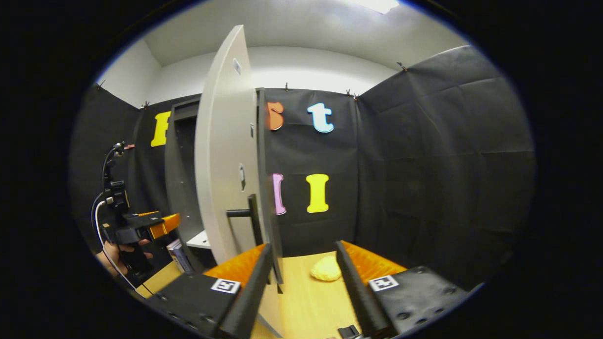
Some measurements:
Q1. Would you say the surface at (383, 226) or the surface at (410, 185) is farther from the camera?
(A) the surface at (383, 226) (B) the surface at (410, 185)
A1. A

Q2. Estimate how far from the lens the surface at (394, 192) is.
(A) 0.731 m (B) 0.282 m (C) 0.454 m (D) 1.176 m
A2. A

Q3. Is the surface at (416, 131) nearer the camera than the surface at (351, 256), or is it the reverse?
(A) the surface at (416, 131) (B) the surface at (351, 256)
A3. B

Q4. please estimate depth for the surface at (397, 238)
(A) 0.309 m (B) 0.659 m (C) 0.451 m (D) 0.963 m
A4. B

